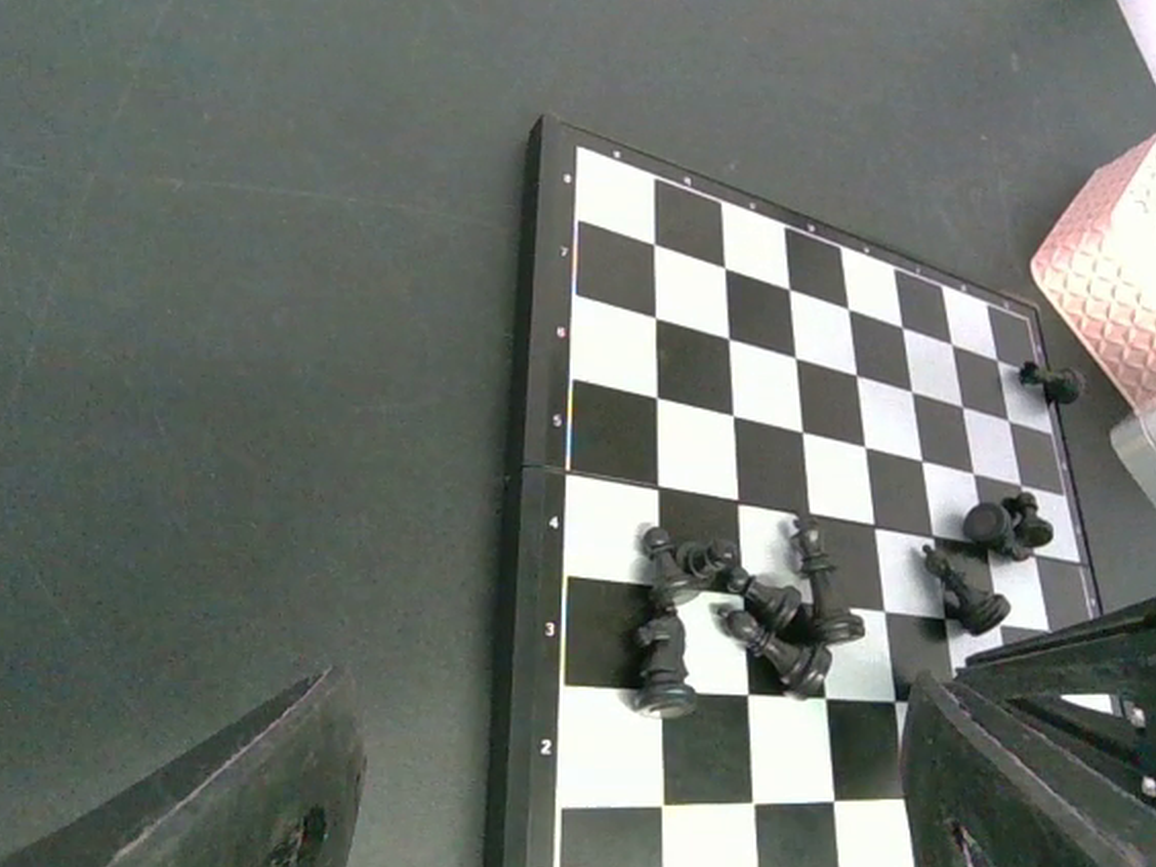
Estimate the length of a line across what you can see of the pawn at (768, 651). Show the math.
True span ~ 3.1 cm
Edge pixels: (733, 636), (825, 677)
Apparent span = sqrt((825 - 733)**2 + (677 - 636)**2) = 101 px
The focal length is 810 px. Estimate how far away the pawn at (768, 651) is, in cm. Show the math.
Distance from the camera = focal length * true span / apparent span = 810 * 3.1 / 101 = 24.9 cm
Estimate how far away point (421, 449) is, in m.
0.244
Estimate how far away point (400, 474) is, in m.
0.238
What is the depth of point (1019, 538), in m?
0.335
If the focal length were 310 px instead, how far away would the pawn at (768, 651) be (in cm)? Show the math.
Distance from the camera = focal length * true span / apparent span = 310 * 3.1 / 101 = 9.5 cm
